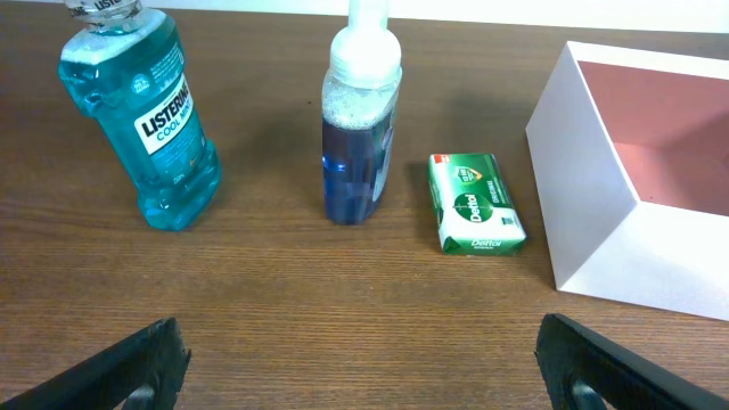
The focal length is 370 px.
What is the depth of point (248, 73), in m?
0.427
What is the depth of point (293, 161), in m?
0.330
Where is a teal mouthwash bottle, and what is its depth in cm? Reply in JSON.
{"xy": [122, 57], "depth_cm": 18.4}
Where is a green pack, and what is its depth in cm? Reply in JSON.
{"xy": [480, 227], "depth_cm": 25.6}
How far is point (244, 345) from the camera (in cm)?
22.0
